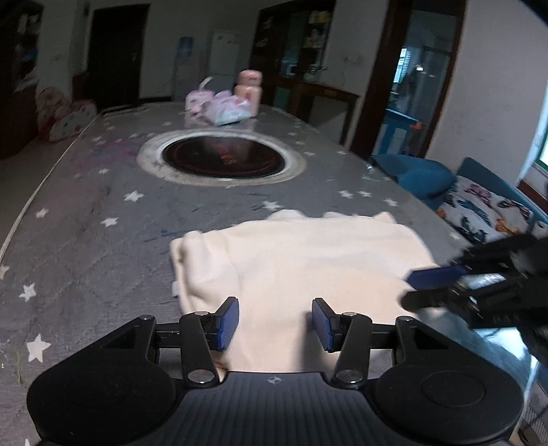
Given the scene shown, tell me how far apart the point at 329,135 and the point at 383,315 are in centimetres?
292.5

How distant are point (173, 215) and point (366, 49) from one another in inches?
107.96

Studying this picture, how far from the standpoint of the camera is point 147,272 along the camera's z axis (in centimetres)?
20.3

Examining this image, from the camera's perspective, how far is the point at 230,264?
0.655ft

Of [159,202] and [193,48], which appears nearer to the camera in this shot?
[159,202]

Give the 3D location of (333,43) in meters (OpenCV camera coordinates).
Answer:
(0.682, -2.325, 2.269)

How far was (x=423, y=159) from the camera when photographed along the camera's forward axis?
1347mm

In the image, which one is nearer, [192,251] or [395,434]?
[395,434]

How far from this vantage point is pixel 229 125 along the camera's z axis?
24.68 inches

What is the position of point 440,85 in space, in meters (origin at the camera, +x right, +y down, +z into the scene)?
(2.478, -2.333, 2.687)

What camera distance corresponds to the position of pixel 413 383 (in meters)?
0.051

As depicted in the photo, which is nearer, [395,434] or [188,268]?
[395,434]

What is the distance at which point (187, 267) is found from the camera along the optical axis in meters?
0.184

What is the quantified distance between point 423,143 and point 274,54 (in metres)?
3.222

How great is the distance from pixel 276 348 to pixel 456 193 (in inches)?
64.90

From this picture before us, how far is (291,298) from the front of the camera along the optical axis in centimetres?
18.4

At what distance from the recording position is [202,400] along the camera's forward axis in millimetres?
51
